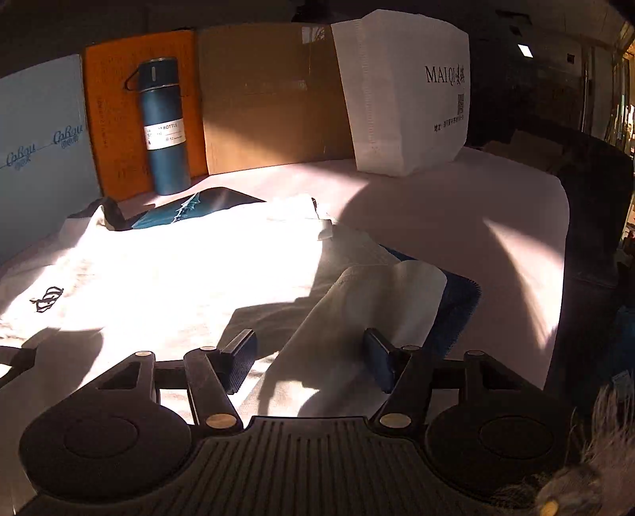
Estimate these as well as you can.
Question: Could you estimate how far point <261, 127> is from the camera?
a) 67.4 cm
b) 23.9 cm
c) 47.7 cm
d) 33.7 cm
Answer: c)

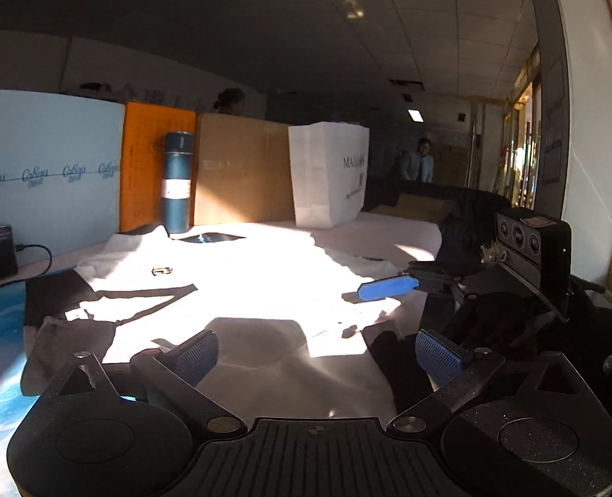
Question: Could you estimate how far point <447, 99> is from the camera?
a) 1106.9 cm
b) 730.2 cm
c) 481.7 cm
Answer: c)

